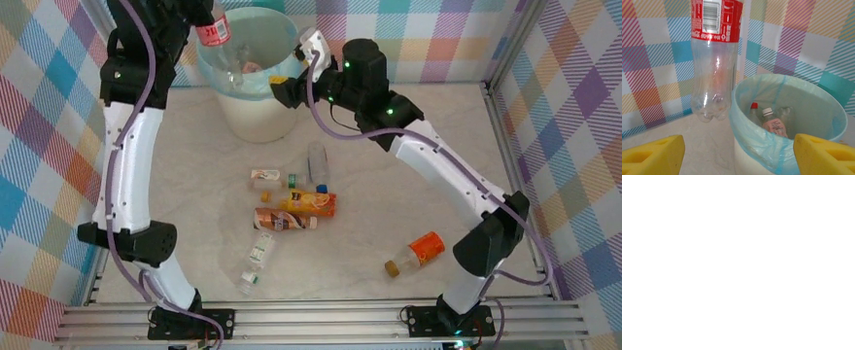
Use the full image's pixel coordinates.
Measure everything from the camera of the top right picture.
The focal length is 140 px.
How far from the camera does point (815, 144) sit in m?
0.07

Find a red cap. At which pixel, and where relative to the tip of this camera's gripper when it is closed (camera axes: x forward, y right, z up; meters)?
(753, 106), offset (0.361, 0.053, -0.024)

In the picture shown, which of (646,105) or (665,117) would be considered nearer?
(646,105)

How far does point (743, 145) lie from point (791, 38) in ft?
1.20

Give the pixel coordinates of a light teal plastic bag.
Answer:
(745,120)

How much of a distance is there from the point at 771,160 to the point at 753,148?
1.66 inches

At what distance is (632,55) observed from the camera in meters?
0.49

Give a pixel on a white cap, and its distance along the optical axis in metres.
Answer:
(767, 111), 0.438 metres

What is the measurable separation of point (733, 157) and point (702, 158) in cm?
11.1

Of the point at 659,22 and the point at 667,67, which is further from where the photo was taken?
the point at 667,67

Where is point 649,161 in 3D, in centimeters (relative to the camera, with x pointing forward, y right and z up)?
(6.0, -3.7, -3.1)

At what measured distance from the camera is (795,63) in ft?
1.57

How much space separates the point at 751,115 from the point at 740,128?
123 mm

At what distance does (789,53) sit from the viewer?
1.598 ft

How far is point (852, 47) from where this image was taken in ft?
1.12

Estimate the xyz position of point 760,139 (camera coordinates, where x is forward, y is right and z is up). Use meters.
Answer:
(0.268, 0.044, -0.097)

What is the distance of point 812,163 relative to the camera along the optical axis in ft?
0.24

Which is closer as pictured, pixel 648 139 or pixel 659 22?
pixel 659 22

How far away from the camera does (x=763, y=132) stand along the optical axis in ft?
0.85

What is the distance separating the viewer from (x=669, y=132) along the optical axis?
1.974 feet
